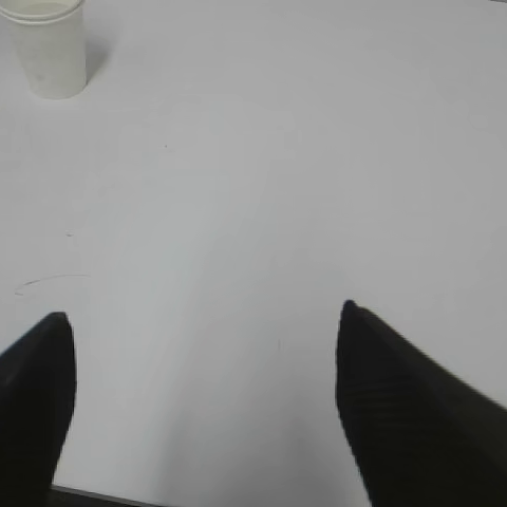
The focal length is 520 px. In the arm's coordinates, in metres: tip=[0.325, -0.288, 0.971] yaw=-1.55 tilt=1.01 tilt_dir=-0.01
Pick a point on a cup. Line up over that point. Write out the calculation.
Cup: at (45, 44)
Where the gripper would land: (183, 482)
Offset right in the picture ≈ -0.117 m
Offset up in the picture ≈ 0.325 m
Picture right, in the arm's axes = (cos(yaw), sin(yaw)) = (cos(-1.55), sin(-1.55)) = (0.021, -1.000)
Picture up, in the arm's axes = (-sin(yaw), cos(yaw)) = (1.000, 0.021)
Move = offset right × picture right + offset up × picture up = -0.117 × (0.021, -1.000) + 0.325 × (1.000, 0.021) = (0.323, 0.124) m
Target = tip + move = (0.325, -0.288) + (0.323, 0.124) = (0.648, -0.164) m
Length of the move = √(0.323² + 0.124²) = 0.346 m
Lined up to begin with (within 0.02 m)? 0.346 ≥ 0.02, so no
